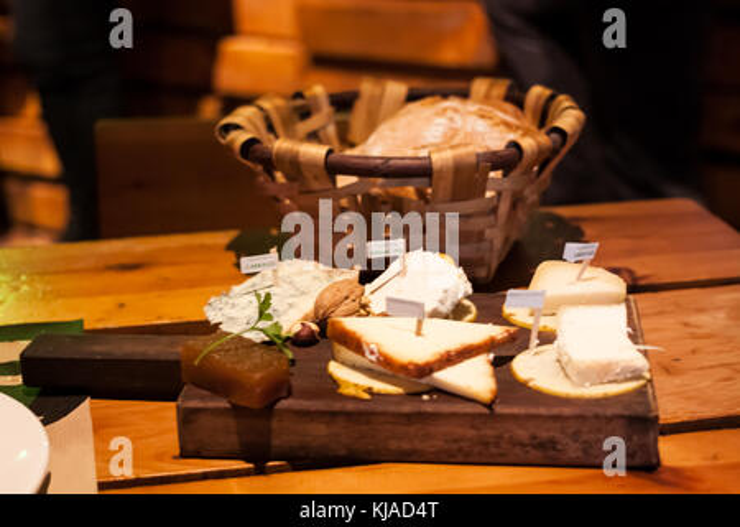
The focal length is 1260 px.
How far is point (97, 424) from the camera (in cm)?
74.4
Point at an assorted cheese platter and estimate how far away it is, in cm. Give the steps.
Location: (392, 369)
Edges: (27, 364), (648, 369)
Span in pixels = √((648 - 27)² + (369 - 364)²) = 621 px
True span ≈ 34.8 cm
Distance from the camera = focal length × true span / span in pixels = 1260 × 34.8 / 621 = 70.6 cm
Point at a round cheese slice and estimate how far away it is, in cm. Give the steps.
Location: (556, 377)
Edges: (512, 363), (642, 386)
Span in pixels = √((642 - 512)² + (386 - 363)²) = 132 px
True span ≈ 7.5 cm
Distance from the camera = focal length × true span / span in pixels = 1260 × 7.5 / 132 = 71.6 cm
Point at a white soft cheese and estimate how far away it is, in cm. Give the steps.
Location: (283, 295)
Edges: (209, 320), (356, 270)
Span in pixels = √((356 - 209)² + (320 - 270)²) = 155 px
True span ≈ 9.8 cm
Distance from the camera = focal length × true span / span in pixels = 1260 × 9.8 / 155 = 79.7 cm
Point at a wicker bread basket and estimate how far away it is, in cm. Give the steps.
Location: (436, 177)
Edges: (216, 134), (551, 177)
Span in pixels = √((551 - 216)² + (177 - 134)²) = 338 px
True span ≈ 22.5 cm
Distance from the camera = focal length × true span / span in pixels = 1260 × 22.5 / 338 = 83.9 cm
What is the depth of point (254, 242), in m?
0.999
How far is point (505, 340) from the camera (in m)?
0.725
